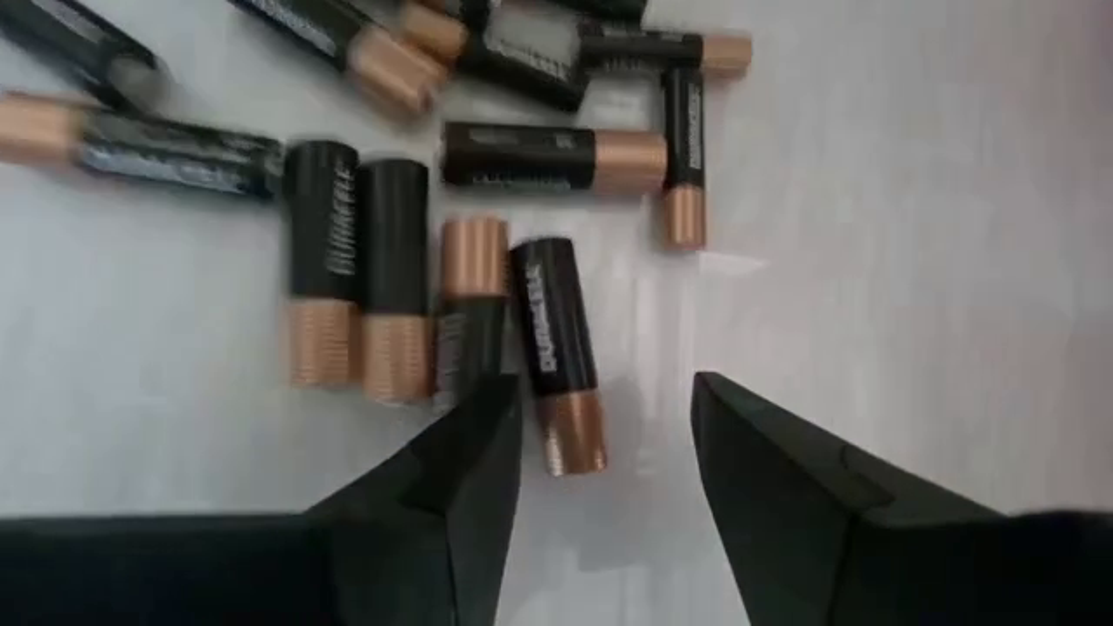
- grip width for the small battery at (543, 258) (inches): 0.5
- the small battery at (543, 258) overall length (inches): 1.9
- lens-to-small battery at (543, 258) distance (inches): 4.5
